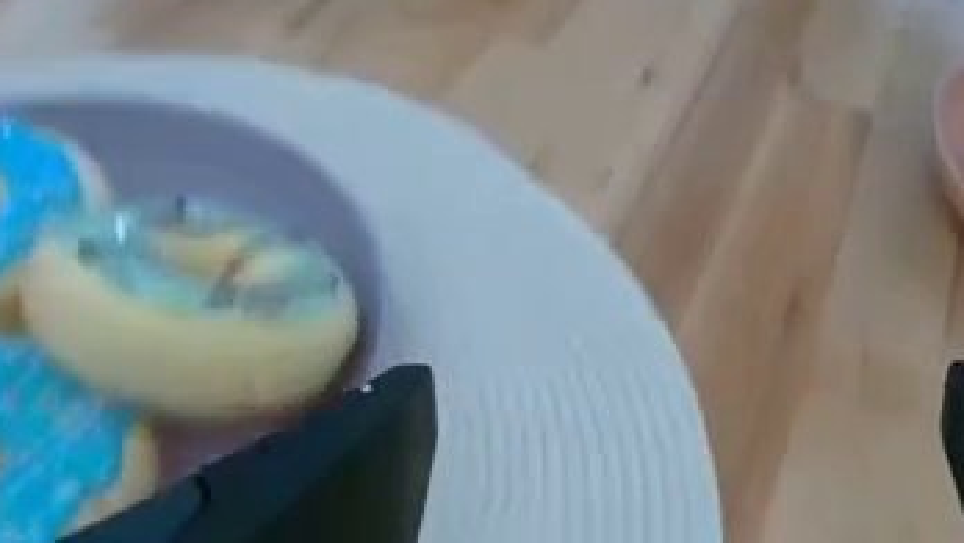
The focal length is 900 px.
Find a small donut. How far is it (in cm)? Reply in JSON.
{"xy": [195, 308], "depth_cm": 21.0}
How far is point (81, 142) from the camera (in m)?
0.31
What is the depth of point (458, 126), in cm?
35.4
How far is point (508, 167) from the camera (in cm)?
34.0
